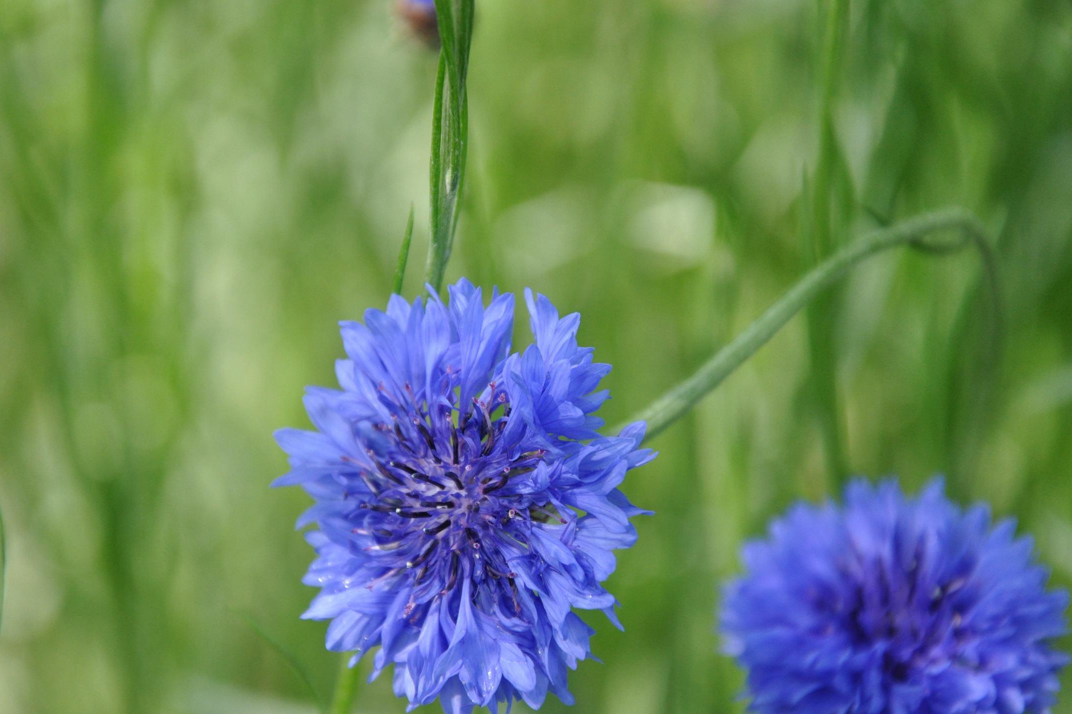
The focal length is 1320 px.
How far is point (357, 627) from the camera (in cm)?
13.6
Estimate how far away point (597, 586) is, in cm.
13.0
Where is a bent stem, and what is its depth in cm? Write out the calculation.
Pixel: (808, 293)
Opposite edges: (624, 426), (967, 212)
Size in pixels = √((967 - 624)² + (426 - 212)²) = 404 px
Physical size ≈ 4.2 cm
Distance = focal length · physical size / size in pixels = 1320 · 4.2 / 404 = 13.7 cm
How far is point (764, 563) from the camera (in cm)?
16.4
